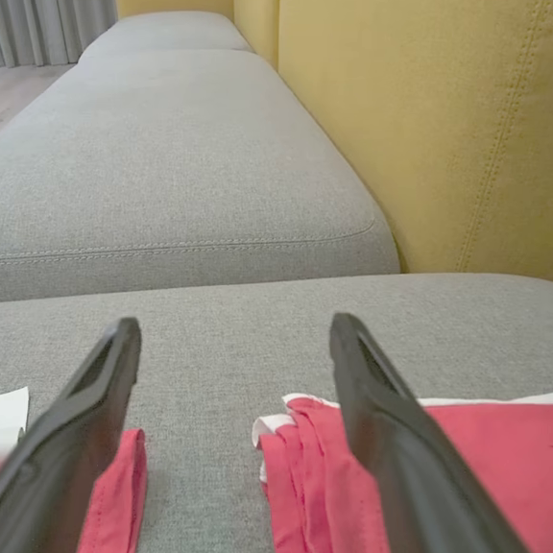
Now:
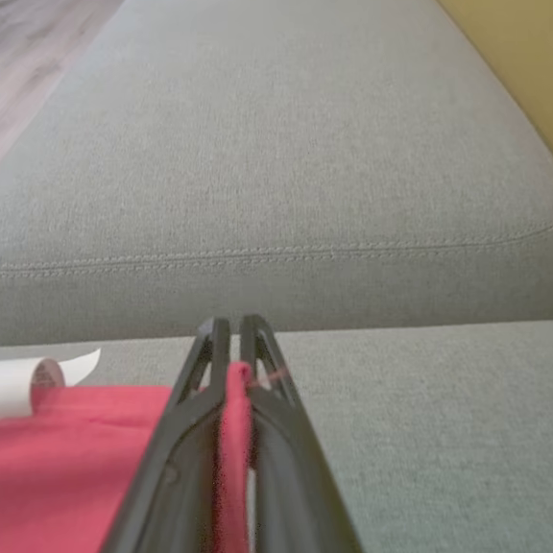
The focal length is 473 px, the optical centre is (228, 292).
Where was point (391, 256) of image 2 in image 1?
[256, 248]
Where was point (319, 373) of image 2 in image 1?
[198, 295]
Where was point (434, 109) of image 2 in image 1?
[288, 161]
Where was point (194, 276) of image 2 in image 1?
[108, 264]
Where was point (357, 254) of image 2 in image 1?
[232, 247]
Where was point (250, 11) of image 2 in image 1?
[156, 96]
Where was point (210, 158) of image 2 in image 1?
[122, 184]
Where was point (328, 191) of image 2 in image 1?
[211, 205]
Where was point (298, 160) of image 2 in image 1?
[189, 186]
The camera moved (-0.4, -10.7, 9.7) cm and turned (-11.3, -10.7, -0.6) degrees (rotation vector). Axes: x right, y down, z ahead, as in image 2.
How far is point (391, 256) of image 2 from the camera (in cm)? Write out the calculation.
In image 1: (256, 248)
Lens distortion: small
Corrected for the turn = (256, 248) rotated by (11.3, 10.7, 0.6) degrees = (351, 149)
Disparity in y = 149 - 256 = -107 px
Pixels from centre = 149 - 292 = -143 px
Depth = (focal length * move down - pixels from centre * move ahead) / disparity = (473 * (-10.7) - (-143) * 9.7) / (-107) = (-5061.1 - (-1387.1)) / (-107) = -3674 / (-107) = 34.3 cm
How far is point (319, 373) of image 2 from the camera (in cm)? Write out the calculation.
In image 1: (198, 295)
Lens distortion: small
Corrected for the turn = (198, 295) rotated by (11.3, 10.7, 0.6) degrees = (288, 200)
Disparity in y = 200 - 373 = -173 px
Pixels from centre = 200 - 292 = -92 px
Depth = (focal length * move down - pixels from centre * move ahead) / disparity = (473 * (-10.7) - (-92) * 9.7) / (-173) = (-5061.1 - (-892.4)) / (-173) = -4168.7 / (-173) = 24.1 cm
